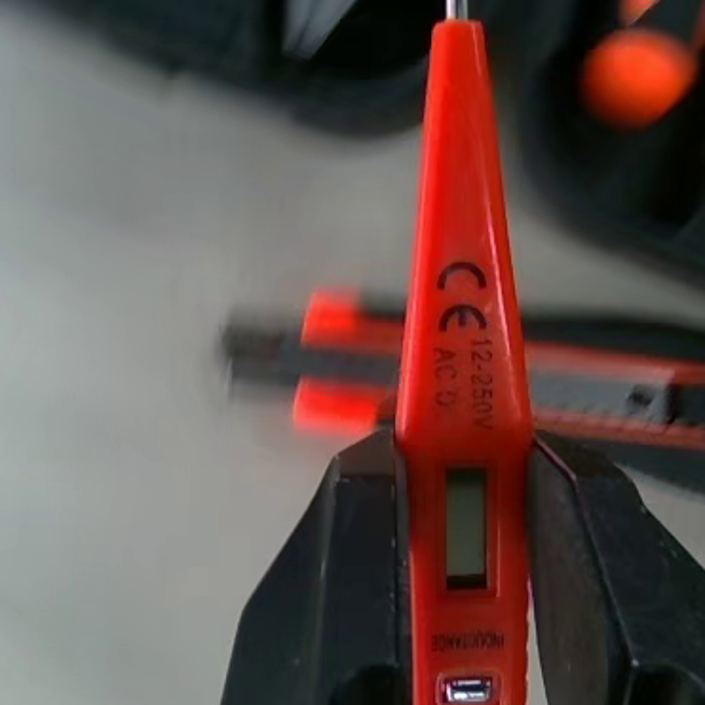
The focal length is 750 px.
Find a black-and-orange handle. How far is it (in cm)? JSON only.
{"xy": [639, 71], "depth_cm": 14.8}
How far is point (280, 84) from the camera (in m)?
0.152
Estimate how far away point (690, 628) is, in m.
0.063
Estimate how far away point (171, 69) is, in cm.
15.6
